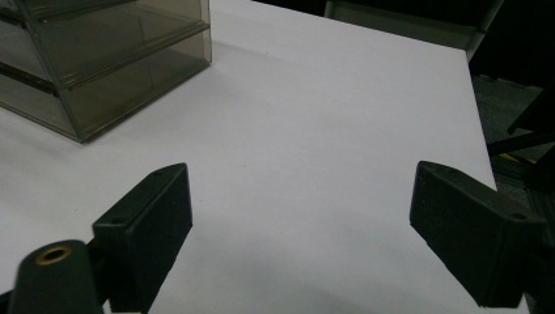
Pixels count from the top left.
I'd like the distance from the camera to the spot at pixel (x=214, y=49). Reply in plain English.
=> The camera is 29 centimetres from the spot at pixel (x=214, y=49).
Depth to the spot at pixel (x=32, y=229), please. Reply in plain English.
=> Around 13 centimetres.
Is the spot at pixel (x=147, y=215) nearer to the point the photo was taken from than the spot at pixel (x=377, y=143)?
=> yes
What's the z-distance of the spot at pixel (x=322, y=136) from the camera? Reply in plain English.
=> Depth: 20 centimetres.
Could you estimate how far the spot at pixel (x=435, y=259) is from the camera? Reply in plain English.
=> Maybe 14 centimetres.
